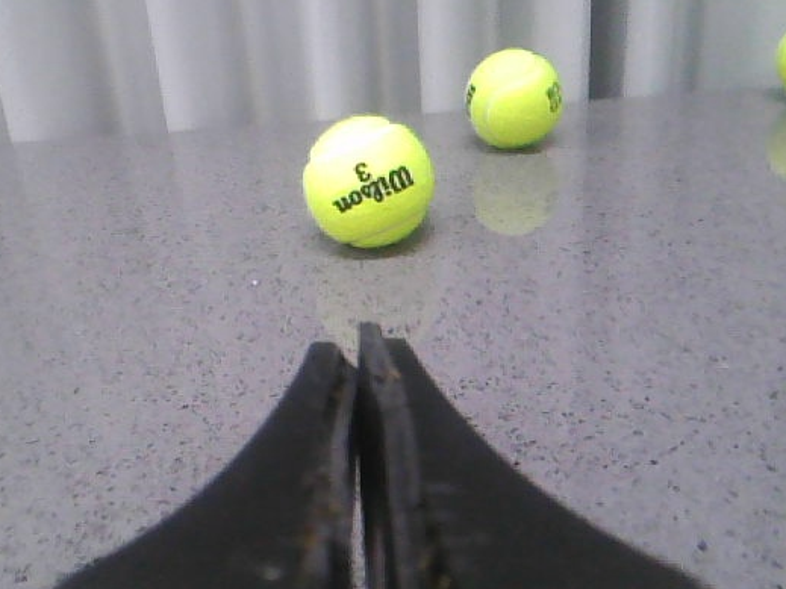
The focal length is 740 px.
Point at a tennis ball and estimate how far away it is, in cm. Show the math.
Position in the image: (368, 177)
Edge pixels: (348, 243), (388, 120)
Apparent size = sqrt((388 - 348)^2 + (243 - 120)^2) = 129 px
Real size ≈ 6.6 cm
Depth = focal length * real size / apparent size = 740 * 6.6 / 129 = 37.9 cm
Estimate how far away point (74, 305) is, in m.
0.369
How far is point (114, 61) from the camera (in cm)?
67.8
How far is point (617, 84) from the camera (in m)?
0.665
